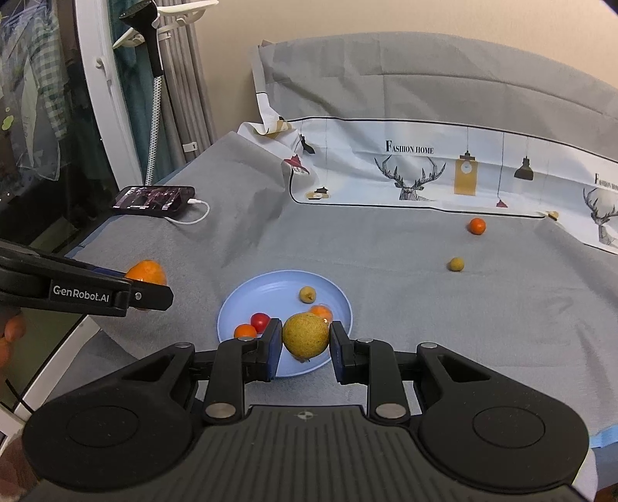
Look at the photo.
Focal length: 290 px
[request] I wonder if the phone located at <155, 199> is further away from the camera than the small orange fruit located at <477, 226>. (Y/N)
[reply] N
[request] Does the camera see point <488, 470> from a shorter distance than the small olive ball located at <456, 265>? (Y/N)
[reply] Y
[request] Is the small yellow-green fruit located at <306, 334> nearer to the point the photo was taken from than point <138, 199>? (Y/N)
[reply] Y
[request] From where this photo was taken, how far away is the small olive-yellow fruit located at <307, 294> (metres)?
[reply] 0.451 m, roughly.
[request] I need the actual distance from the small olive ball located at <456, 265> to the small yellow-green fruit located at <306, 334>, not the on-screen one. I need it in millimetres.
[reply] It comes to 453 mm.
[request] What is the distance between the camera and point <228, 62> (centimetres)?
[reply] Somewhere near 89.0 cm.
